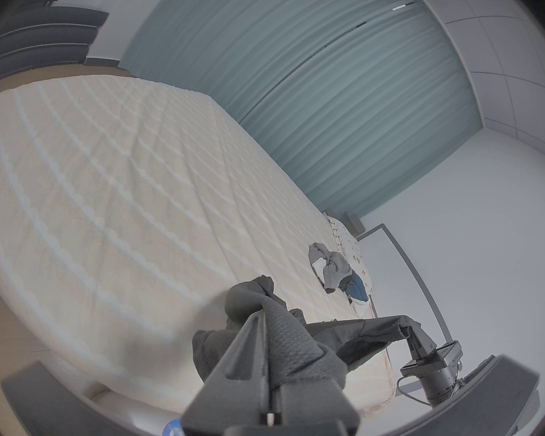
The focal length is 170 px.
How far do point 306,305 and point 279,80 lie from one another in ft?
5.39

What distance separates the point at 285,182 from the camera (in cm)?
117.6

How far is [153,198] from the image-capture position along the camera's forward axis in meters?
0.29

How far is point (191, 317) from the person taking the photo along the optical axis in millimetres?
214

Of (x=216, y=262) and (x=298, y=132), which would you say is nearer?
(x=216, y=262)

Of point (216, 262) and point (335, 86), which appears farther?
point (335, 86)

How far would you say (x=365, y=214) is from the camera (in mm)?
1911

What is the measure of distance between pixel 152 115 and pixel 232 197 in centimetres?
38.2

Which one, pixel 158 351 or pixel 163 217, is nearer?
pixel 158 351

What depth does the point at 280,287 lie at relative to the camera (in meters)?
0.43

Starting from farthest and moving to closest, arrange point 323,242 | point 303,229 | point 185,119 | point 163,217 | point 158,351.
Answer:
point 323,242 → point 303,229 → point 185,119 → point 163,217 → point 158,351

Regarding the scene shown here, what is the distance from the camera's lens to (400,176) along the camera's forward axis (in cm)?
160.9

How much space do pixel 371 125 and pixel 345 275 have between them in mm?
1485

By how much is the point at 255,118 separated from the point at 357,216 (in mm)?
1581

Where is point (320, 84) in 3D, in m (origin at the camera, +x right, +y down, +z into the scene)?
(0.425, -1.173, 1.214)

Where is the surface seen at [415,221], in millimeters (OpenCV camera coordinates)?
(1384, 14, 1327)

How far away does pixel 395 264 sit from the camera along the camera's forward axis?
1195mm

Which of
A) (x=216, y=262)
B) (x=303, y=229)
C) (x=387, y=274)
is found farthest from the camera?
(x=387, y=274)

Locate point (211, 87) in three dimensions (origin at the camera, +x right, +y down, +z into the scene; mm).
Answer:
(-540, -1193, 1250)

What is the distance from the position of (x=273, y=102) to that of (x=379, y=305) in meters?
1.90

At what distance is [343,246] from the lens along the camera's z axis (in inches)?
48.85

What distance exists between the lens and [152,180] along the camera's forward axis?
30.4cm

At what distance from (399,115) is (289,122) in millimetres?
1111
